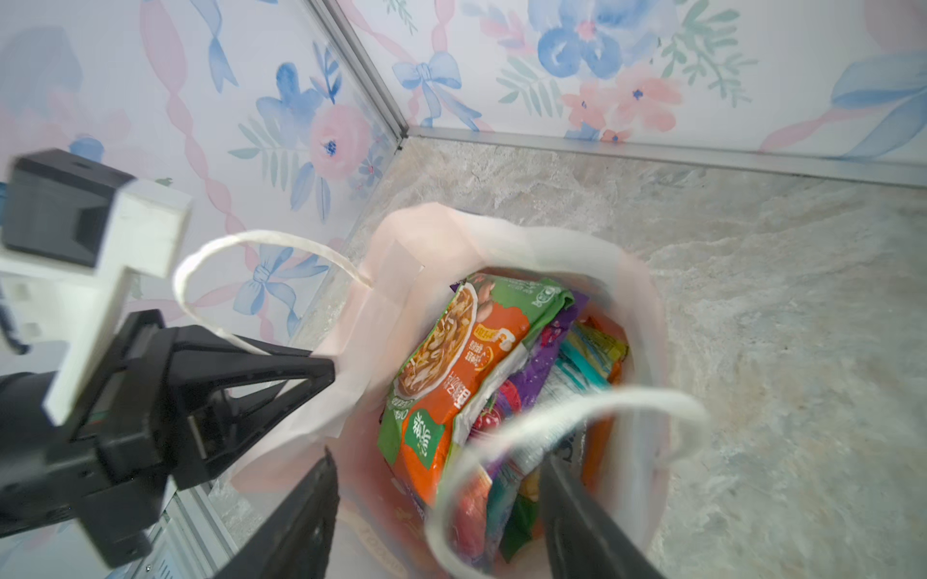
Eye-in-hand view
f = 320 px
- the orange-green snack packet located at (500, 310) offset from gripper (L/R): 4 cm right
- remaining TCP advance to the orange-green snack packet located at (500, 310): 11 cm
